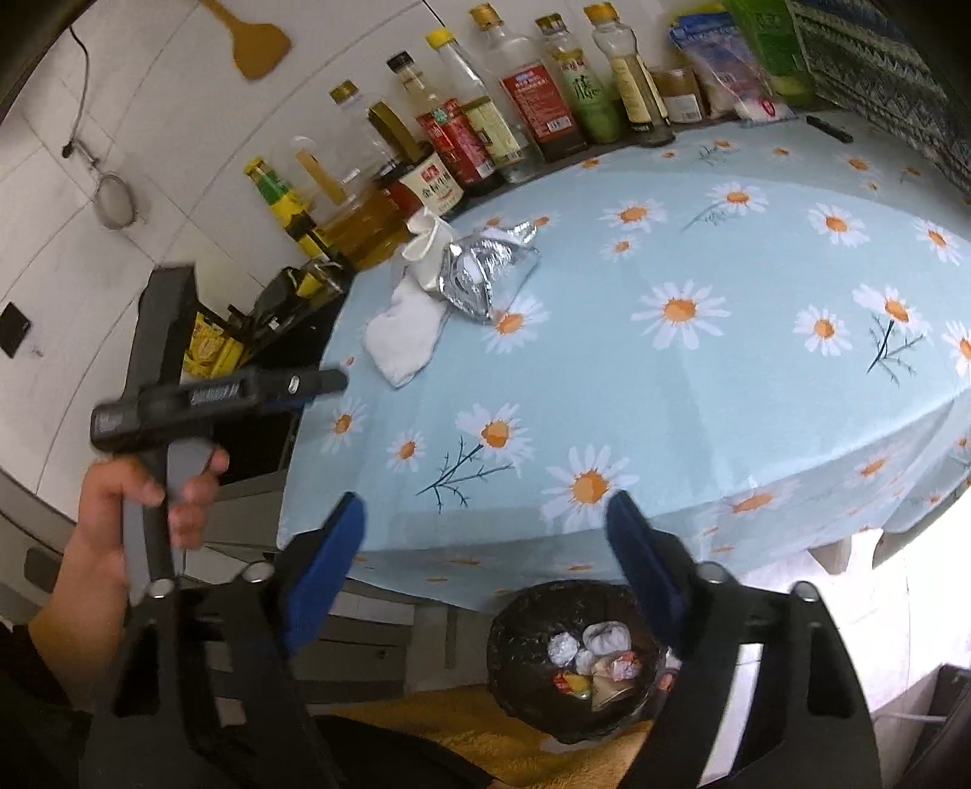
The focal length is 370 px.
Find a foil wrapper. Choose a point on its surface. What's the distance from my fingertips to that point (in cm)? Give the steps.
Where the fingertips would meet: at (484, 505), depth ≈ 12.9 cm
Foil wrapper: at (487, 267), depth ≈ 27.3 cm
Forward = object depth - fingertip depth = 27.3 - 12.9 = 14.4 cm
Right of the fingertips ≈ 0.3 cm
Down from the fingertips ≈ -14.0 cm
Straight-line distance = sqrt(forward^2 + right^2 + down^2) = sqrt(14.4^2 + 0.3^2 + (-14.0)^2) = 20.1 cm
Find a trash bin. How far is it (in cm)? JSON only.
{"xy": [547, 609], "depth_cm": 50.4}
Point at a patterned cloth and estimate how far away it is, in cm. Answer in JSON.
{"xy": [736, 335], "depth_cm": 18.7}
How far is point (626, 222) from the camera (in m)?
0.291
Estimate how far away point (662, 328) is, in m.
0.219
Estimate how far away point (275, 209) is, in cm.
47.3
